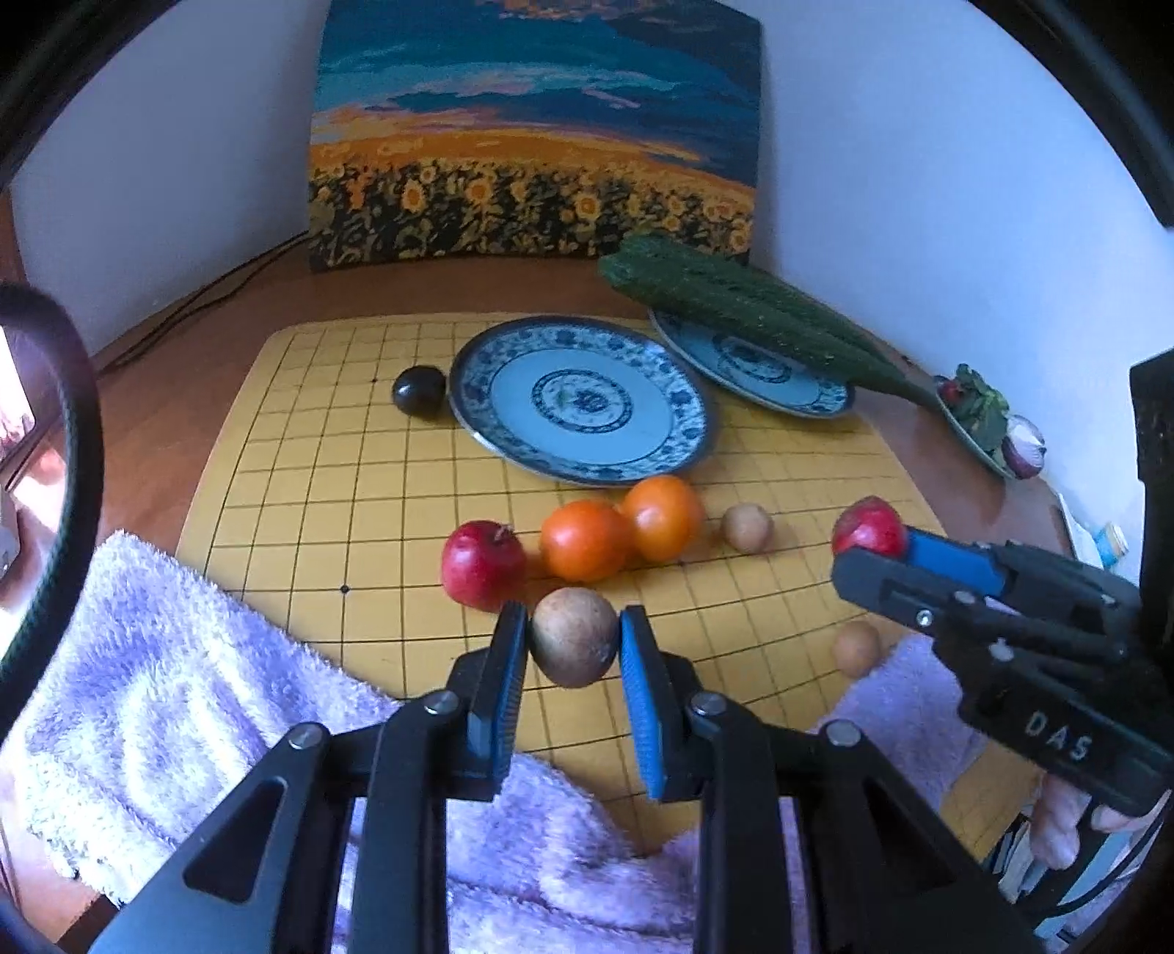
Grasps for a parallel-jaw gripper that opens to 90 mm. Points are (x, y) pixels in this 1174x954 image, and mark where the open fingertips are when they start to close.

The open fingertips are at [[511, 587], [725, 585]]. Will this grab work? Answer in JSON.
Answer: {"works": false, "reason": "slips"}

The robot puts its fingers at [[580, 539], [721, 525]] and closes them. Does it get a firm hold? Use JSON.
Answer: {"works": false, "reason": "finger_hits_object"}

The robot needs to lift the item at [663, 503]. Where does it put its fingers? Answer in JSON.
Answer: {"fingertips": [[509, 548], [712, 545]]}

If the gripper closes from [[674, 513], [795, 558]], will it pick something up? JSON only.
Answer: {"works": false, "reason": "blocked"}

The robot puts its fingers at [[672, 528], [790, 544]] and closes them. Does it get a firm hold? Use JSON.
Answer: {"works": false, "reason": "blocked"}

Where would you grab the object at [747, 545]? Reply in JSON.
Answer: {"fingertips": [[701, 508], [777, 567]]}

